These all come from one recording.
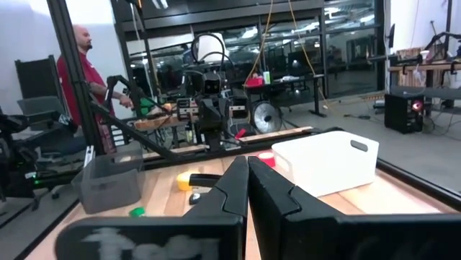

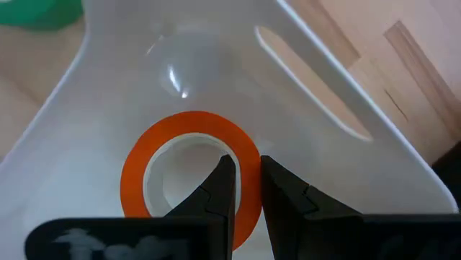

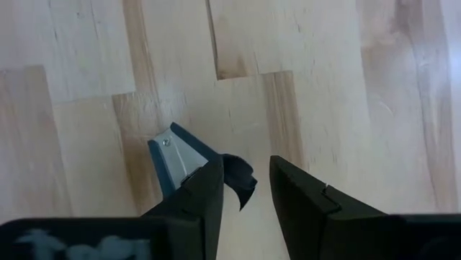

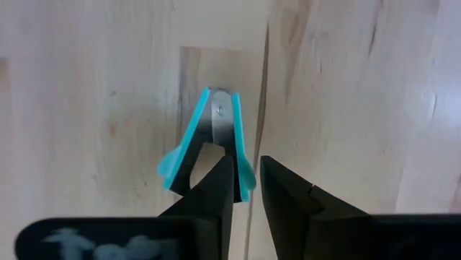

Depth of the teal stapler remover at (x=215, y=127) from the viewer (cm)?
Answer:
11.2 cm
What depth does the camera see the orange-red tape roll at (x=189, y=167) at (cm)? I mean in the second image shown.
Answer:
13.6 cm
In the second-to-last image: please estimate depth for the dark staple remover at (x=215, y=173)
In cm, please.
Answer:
8.5 cm
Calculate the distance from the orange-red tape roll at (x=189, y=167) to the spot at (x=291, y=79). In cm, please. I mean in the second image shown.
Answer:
8.1 cm
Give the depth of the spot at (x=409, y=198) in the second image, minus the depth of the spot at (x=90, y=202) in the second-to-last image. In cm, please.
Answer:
2.1 cm
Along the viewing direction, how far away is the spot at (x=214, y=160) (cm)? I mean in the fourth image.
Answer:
12.8 cm
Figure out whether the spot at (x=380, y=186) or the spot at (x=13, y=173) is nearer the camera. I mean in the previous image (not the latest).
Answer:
the spot at (x=13, y=173)
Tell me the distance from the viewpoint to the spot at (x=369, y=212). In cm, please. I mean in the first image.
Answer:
40.0 cm
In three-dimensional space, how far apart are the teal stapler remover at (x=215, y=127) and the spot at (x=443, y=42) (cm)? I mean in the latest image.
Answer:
12.9 cm
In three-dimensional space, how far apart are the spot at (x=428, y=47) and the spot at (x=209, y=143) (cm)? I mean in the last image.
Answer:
12.8 cm
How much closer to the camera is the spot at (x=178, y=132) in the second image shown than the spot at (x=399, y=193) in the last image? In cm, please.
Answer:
3.3 cm
